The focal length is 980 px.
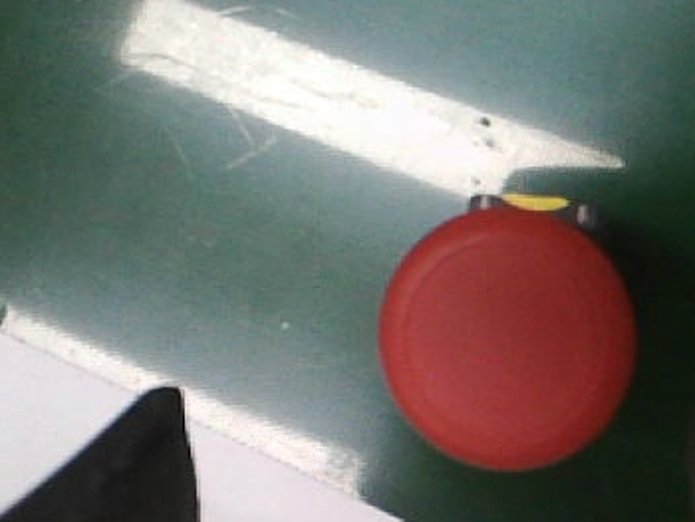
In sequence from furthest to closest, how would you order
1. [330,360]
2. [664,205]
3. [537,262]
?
[330,360], [664,205], [537,262]

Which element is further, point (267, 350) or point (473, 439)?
point (267, 350)

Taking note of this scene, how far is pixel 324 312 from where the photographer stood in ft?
0.744

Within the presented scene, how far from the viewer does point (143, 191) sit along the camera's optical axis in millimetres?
236

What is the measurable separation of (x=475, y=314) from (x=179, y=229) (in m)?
0.102

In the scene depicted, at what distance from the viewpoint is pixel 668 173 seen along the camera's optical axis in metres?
0.206

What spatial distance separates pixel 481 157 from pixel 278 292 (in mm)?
56

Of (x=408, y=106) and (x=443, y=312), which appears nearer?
(x=443, y=312)

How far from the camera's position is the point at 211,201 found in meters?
0.232

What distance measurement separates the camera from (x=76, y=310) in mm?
241

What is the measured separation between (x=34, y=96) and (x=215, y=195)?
0.052 metres

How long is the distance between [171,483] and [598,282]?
7.4 cm

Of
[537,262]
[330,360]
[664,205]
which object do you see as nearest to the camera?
[537,262]

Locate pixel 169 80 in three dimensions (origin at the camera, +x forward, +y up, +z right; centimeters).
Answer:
(23.4, 4.3, -4.2)

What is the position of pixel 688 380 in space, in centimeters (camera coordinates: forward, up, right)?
(20.8, -2.6, 7.3)

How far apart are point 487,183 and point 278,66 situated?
2.21 inches

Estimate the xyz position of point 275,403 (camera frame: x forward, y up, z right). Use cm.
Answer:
(23.0, -3.3, -1.6)

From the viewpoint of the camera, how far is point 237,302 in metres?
0.232

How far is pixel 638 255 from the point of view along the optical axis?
0.685 ft

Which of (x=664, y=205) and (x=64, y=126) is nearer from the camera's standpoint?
(x=664, y=205)

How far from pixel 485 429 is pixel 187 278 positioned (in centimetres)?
10.4

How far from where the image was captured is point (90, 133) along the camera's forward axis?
23.9 centimetres

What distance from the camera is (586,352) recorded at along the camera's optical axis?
0.149 meters
